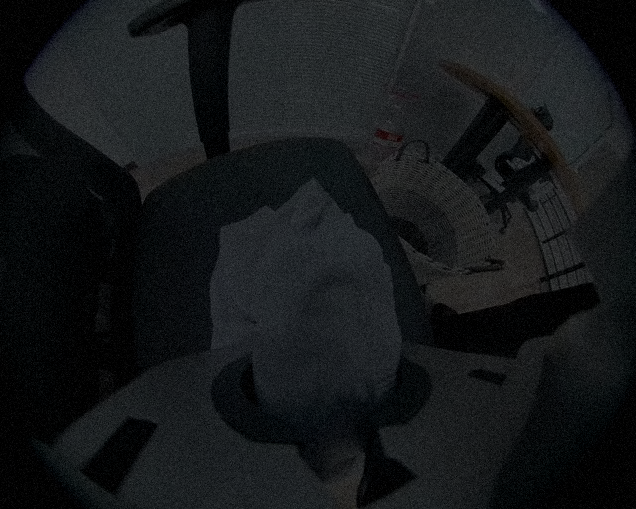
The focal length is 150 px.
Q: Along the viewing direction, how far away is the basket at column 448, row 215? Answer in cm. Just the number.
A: 47.4
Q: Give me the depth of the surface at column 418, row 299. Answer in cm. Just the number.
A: 18.3
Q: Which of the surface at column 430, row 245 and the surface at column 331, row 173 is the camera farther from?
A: surface at column 430, row 245
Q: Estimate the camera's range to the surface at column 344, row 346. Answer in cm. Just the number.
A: 6.7
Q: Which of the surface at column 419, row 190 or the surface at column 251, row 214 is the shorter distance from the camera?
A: surface at column 251, row 214
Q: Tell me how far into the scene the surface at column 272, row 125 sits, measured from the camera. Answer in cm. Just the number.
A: 88.8
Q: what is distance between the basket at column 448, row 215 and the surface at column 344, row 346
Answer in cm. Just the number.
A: 68.0
